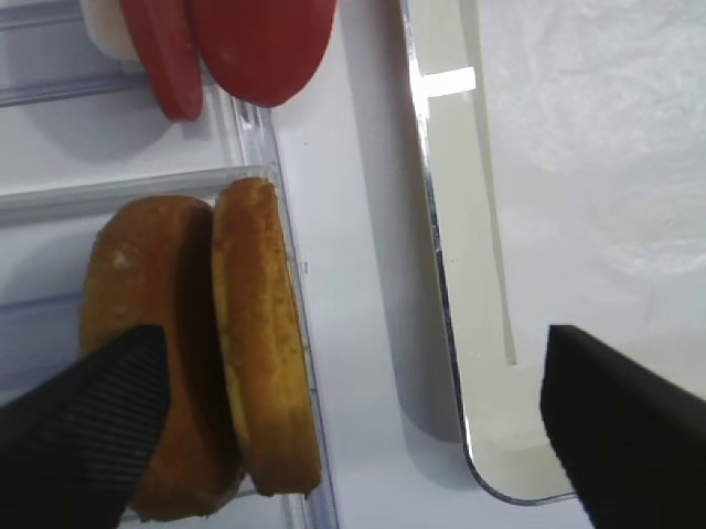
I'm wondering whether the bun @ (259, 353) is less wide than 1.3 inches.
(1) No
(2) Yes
(2)
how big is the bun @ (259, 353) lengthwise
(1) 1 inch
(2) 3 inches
(2)
